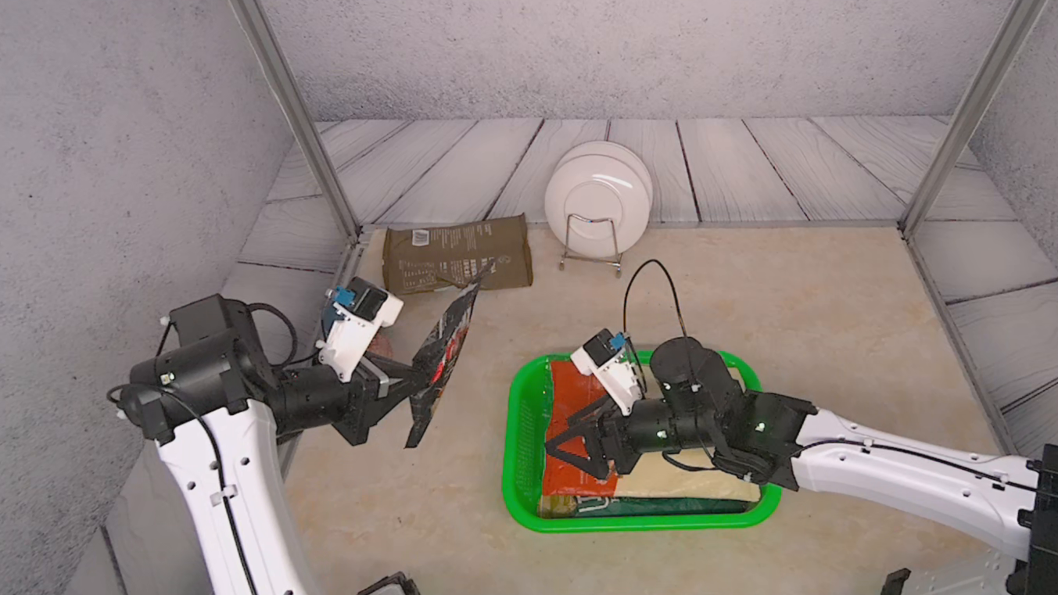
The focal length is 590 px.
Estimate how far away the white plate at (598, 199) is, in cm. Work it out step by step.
Edges: (545, 187), (652, 211)
Actual size ≈ 20.5 cm
Apparent size = √((652 - 545)² + (211 - 187)²) = 110 px
Distance = focal length · actual size / apparent size = 590 · 20.5 / 110 = 110.0 cm
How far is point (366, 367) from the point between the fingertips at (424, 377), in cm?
9.2
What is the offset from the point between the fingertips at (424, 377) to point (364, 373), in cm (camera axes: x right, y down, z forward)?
-2.8, -2.1, -9.7
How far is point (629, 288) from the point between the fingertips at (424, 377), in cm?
24.3
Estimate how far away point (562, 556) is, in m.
0.82
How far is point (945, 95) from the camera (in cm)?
104.5
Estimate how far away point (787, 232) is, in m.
1.22
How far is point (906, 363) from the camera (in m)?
1.03
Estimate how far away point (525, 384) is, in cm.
89.2
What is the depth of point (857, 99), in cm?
105.4
